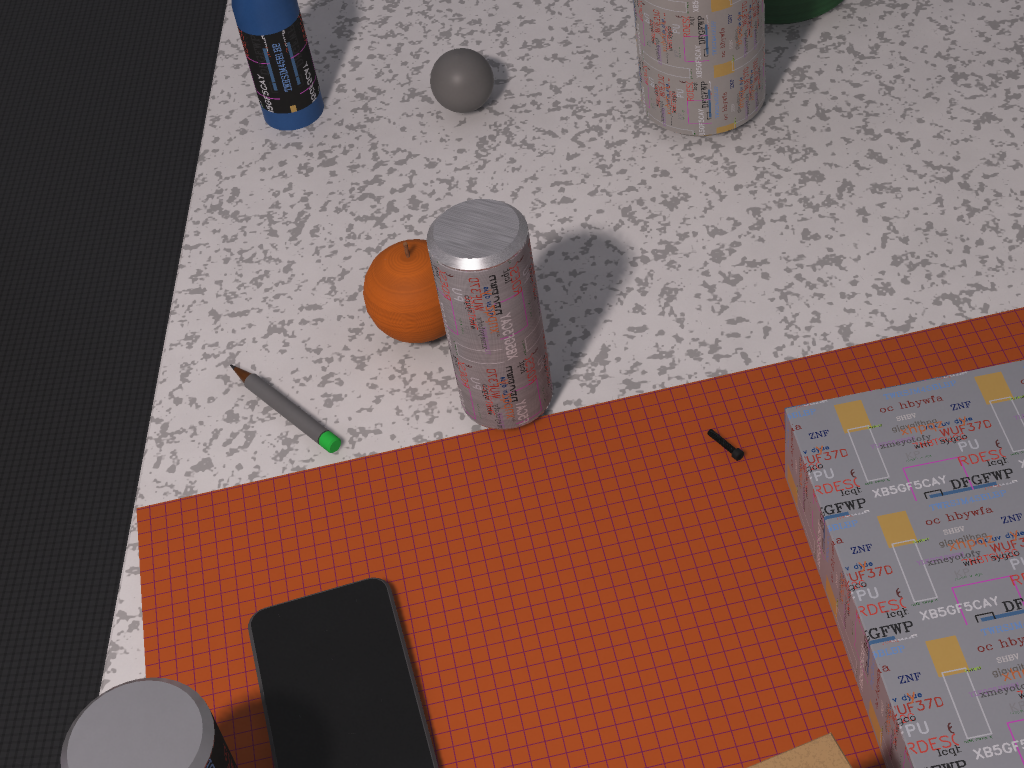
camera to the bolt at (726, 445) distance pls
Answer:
Approximately 0.945 m
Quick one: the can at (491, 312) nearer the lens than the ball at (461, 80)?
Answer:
Yes
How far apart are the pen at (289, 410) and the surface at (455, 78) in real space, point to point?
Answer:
Approximately 0.276 m
